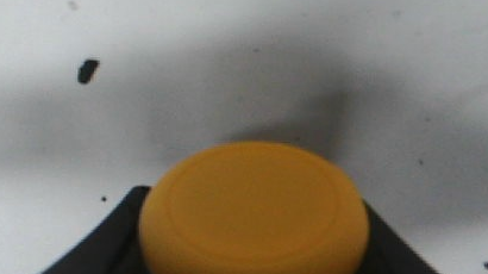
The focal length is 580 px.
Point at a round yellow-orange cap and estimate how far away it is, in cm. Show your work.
Position in the image: (254, 228)
Opposite edges: (139, 229), (367, 229)
Apparent span = 367 - 139 = 228 px
Real span ≈ 3.8 cm
Depth = focal length * real span / apparent span = 580 * 3.8 / 228 = 9.7 cm
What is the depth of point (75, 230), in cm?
14.3
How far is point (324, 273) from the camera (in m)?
0.090
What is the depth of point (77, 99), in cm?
12.7
